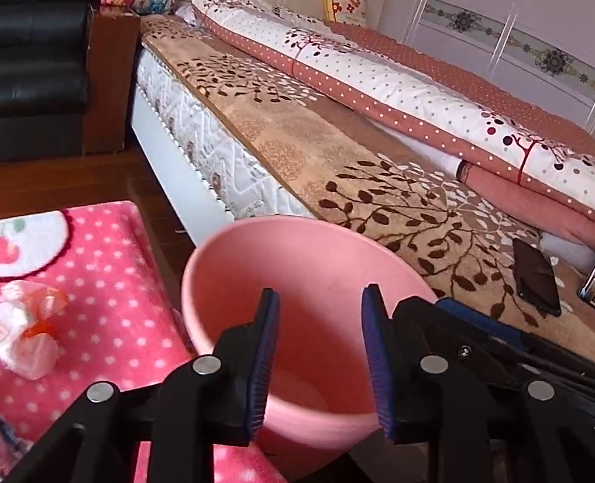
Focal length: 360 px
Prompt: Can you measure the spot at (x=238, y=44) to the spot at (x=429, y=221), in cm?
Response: Approx. 88.4 cm

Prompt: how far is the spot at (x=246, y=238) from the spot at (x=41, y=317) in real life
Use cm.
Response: Approx. 19.4 cm

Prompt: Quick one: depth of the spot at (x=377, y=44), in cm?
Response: Approx. 158.4 cm

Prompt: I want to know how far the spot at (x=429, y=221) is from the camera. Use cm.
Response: Approx. 46.2 cm

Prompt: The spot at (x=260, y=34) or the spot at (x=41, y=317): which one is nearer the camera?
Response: The spot at (x=41, y=317)

